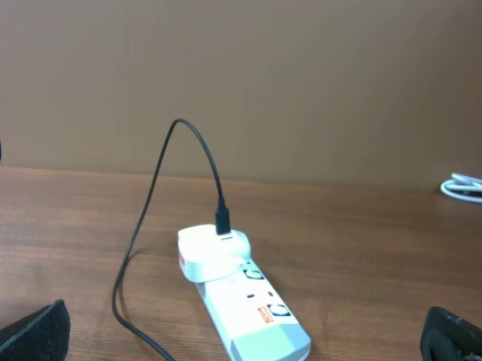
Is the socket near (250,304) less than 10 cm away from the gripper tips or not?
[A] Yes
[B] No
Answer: B
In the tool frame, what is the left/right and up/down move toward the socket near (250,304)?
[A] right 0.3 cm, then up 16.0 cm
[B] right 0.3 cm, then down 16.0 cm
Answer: B
